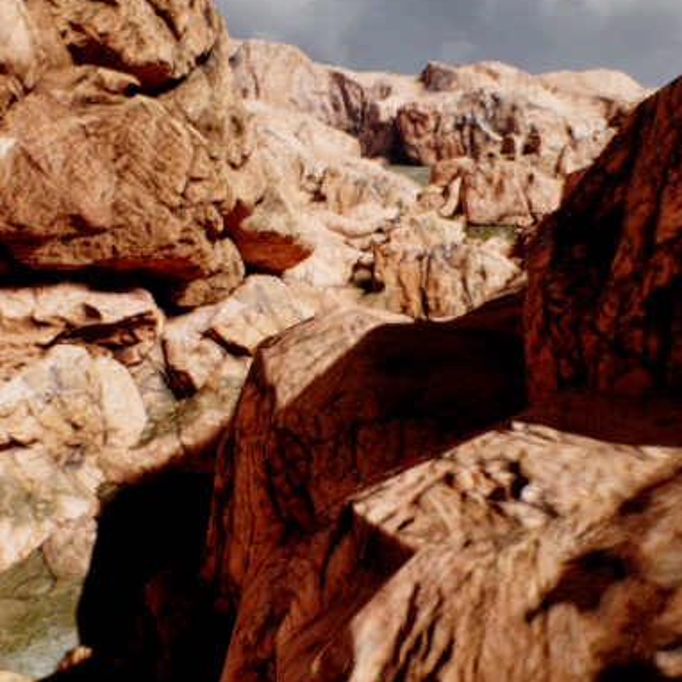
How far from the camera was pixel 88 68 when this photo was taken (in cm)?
3049

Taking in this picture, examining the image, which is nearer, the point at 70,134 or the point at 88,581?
the point at 88,581

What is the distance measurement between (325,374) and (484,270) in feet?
104

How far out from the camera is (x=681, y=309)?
8644 millimetres

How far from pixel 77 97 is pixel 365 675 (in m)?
31.9

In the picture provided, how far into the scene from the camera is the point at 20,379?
29.9 metres

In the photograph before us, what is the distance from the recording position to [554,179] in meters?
58.1

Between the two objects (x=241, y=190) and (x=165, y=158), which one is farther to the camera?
(x=241, y=190)

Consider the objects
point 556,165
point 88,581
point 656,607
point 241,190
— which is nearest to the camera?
point 656,607

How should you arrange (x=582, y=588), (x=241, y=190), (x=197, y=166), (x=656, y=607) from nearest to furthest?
(x=656, y=607), (x=582, y=588), (x=197, y=166), (x=241, y=190)

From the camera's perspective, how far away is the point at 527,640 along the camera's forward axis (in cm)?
495

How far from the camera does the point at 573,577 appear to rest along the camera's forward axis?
5.42m

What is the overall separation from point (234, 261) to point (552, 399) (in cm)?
3280

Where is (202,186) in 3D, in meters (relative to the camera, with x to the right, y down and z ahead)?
(-7.91, -8.88, 33.93)

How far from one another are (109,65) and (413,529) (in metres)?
34.2

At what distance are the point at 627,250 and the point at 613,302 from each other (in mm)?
929

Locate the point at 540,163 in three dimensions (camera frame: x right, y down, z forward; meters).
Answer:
(20.60, -18.16, 58.29)

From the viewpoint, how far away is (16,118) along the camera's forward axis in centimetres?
2814

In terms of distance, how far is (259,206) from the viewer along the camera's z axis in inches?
1562

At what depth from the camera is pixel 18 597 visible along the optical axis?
25049 mm

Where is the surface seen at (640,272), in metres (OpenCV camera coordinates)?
(4.99, -1.13, 9.28)

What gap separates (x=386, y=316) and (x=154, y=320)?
67.6ft

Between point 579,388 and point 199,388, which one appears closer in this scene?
point 579,388
